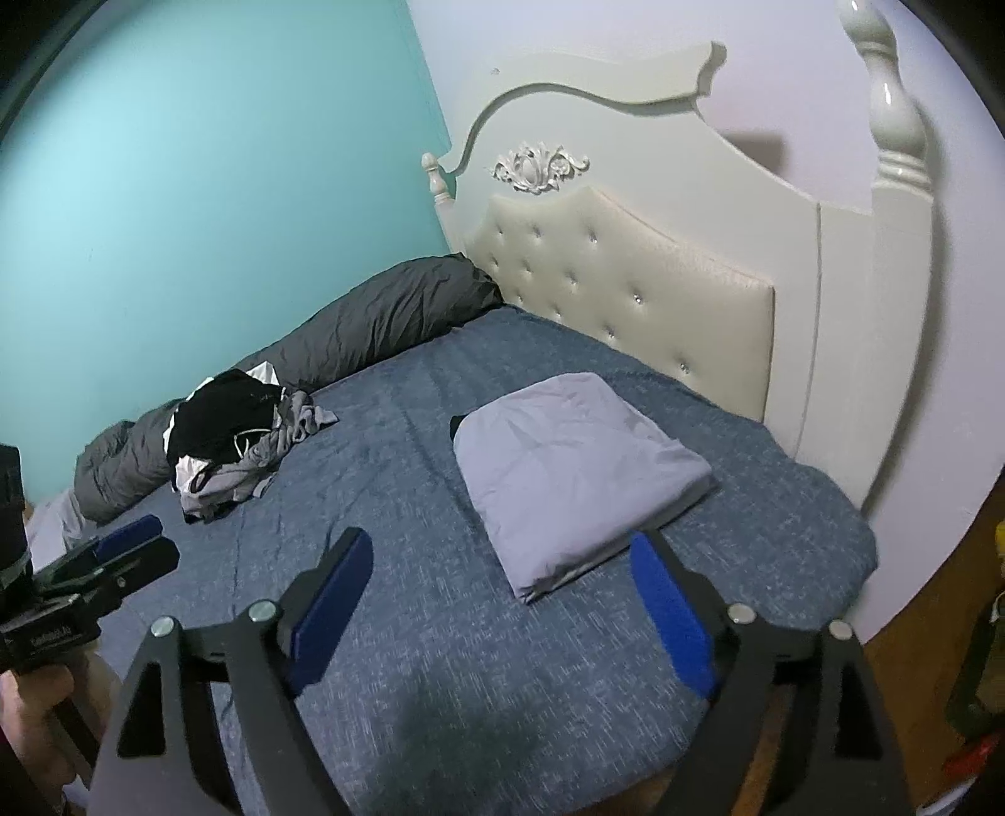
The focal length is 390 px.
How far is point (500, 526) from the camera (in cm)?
45.5
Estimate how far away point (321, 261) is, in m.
1.200
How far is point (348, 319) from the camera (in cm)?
104.2
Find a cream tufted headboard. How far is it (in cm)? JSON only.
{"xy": [612, 216], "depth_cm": 53.1}
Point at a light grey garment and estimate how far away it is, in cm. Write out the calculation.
Position in the image: (563, 469)
Opposite edges: (481, 517), (656, 425)
Span in the image = √((656 - 481)² + (517 - 425)²) = 198 px
True span ≈ 25.8 cm
Depth = focal length × true span / span in the image = 390 × 25.8 / 198 = 50.8 cm
